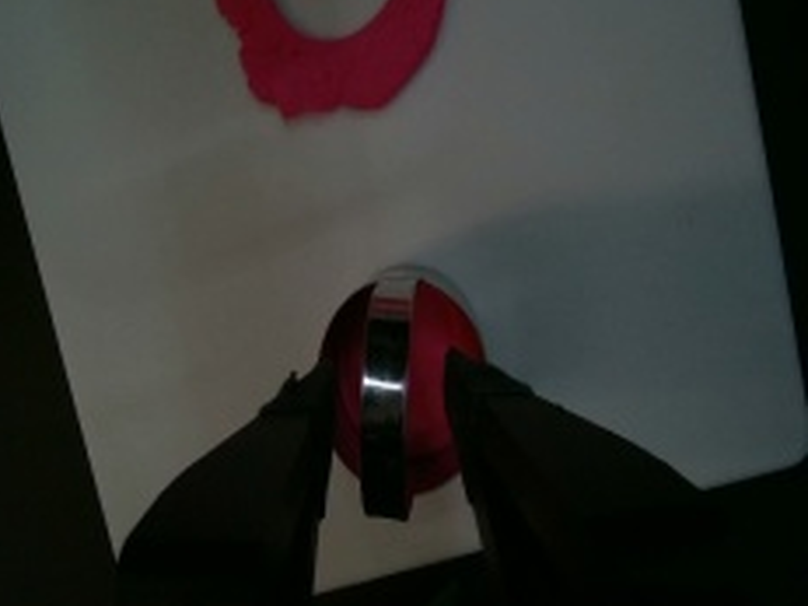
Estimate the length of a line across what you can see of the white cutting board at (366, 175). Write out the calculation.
True size: about 27.1 cm
Opposite edges: (26, 208), (757, 139)
Size in pixels = sqrt((757 - 26)^2 + (208 - 139)^2) = 734 px
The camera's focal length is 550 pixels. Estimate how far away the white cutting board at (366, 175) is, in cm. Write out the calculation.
Distance = focal length * true size / size in pixels = 550 * 27.1 / 734 = 20.3 cm
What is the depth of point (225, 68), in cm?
20.3
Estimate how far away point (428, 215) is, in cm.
19.7
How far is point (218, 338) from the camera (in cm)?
21.6
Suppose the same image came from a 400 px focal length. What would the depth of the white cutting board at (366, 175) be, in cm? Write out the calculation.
Distance = focal length * true size / size in pixels = 400 * 27.1 / 734 = 14.8 cm
